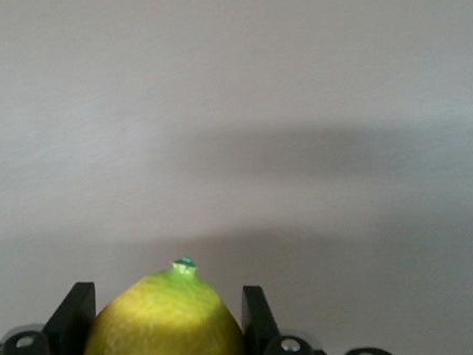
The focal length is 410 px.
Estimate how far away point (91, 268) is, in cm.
25.5
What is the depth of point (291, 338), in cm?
11.6
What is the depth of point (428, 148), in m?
0.245
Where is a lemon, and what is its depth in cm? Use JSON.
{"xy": [165, 350], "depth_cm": 11.7}
